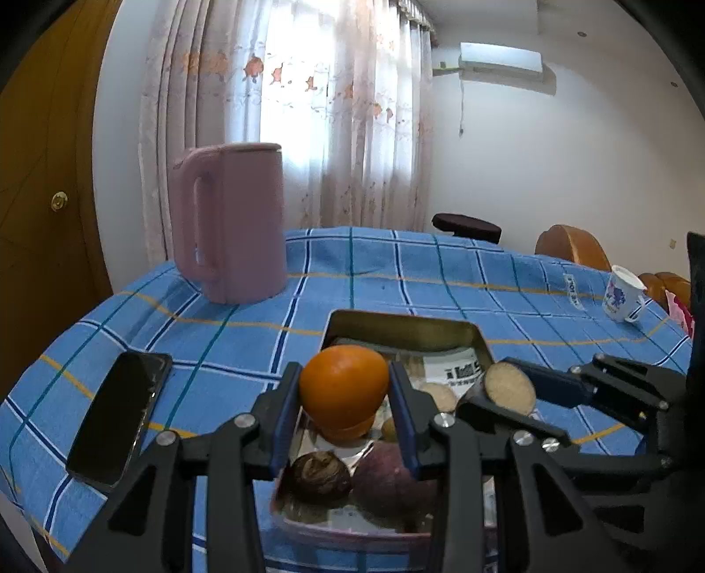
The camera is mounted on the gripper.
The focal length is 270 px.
How far off is the tall pink kettle located at (234, 221) from whoever took this picture? A rough figure will do. Reply in plain English.
Looks like 303 mm.
What's the range from the camera to the dark brown round fruit located at (317, 476)? A rough figure will do. Reply in plain English.
About 132 mm.
Determine the distance from the blue checked tablecloth located at (441, 278) to the dark stool located at (467, 226). A rough figure will do. Reply in plain English.
It comes to 1752 mm.
How far off is the purple fruit located at (388, 481) from the gold metal tin located at (399, 321)? A rough figure will do. Reply in plain English.
roughly 165 mm
I want to know how far the point at (474, 209) is from the camera. A rough figure will do. Reply in plain English.
2248 mm.
Camera distance of the gold metal tin located at (399, 321)? A rough figure will do. Reply in plain English.
Depth: 258 mm.
checking depth order, the purple fruit located at (388, 481) or the dark stool located at (467, 226) nearer the camera? Reply in plain English.
That would be the purple fruit.
